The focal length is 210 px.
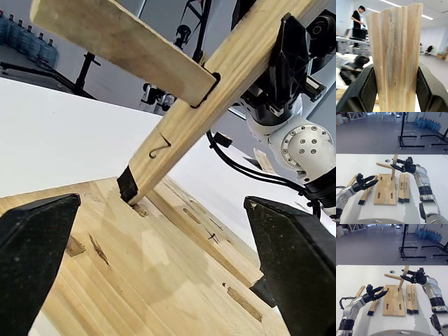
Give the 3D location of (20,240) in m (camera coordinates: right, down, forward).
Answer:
(-0.042, 0.021, 0.059)

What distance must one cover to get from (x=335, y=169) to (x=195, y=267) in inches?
8.30

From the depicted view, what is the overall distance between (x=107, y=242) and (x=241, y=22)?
0.207 m

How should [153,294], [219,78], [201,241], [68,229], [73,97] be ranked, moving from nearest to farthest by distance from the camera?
[68,229] → [153,294] → [219,78] → [201,241] → [73,97]

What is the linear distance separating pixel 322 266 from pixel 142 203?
0.659 ft

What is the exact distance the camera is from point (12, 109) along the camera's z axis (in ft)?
1.102

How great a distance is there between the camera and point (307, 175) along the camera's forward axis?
27.6cm

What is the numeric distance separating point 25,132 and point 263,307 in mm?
355

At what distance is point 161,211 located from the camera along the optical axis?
260mm

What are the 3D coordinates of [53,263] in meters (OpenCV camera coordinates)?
(-0.042, 0.035, 0.076)

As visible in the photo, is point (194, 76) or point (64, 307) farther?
point (194, 76)

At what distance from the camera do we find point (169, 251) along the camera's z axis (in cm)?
19.0

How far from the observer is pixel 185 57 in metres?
0.154

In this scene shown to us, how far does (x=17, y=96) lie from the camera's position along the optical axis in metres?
0.385

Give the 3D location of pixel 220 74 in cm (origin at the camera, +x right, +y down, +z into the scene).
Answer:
(4.4, -7.8, 18.5)

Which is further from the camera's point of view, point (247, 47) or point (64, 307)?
point (247, 47)

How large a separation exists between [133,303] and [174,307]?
0.098ft

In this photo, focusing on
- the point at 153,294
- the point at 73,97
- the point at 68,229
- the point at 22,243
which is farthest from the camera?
the point at 73,97

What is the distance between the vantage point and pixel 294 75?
0.189 m

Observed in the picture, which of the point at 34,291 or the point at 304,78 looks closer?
the point at 34,291

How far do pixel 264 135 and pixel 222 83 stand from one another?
13.8 cm

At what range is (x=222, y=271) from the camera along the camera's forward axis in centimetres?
20.6

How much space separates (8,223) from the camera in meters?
0.061
